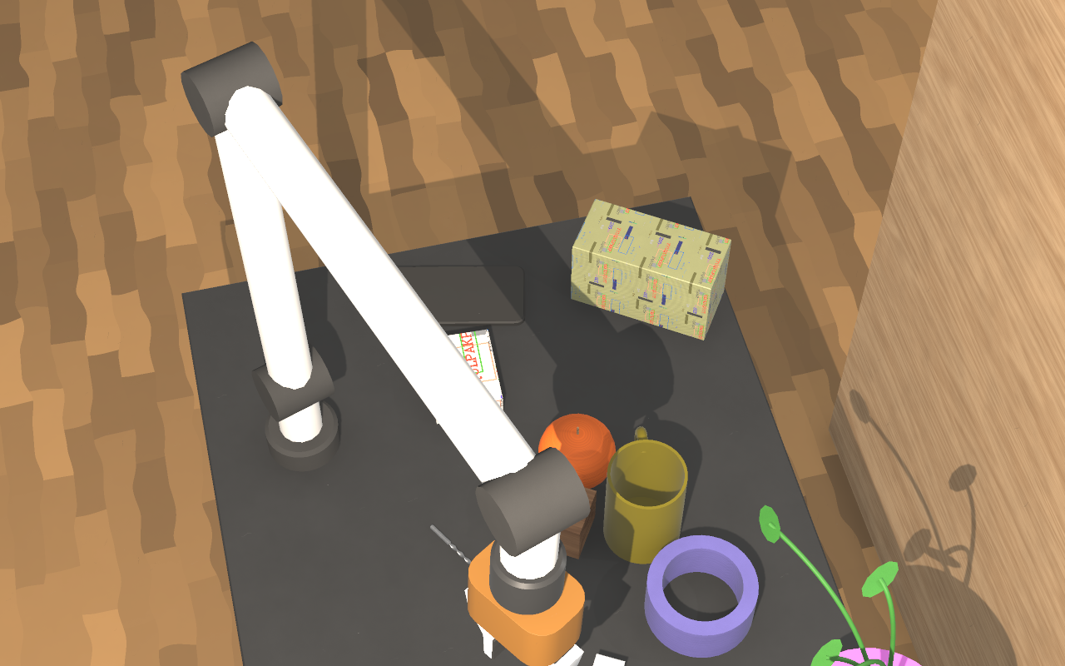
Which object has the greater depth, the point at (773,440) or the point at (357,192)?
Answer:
the point at (357,192)
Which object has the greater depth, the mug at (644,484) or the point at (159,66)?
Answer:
the point at (159,66)
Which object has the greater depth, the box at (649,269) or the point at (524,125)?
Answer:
the point at (524,125)
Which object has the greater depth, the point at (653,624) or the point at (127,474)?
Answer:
the point at (127,474)
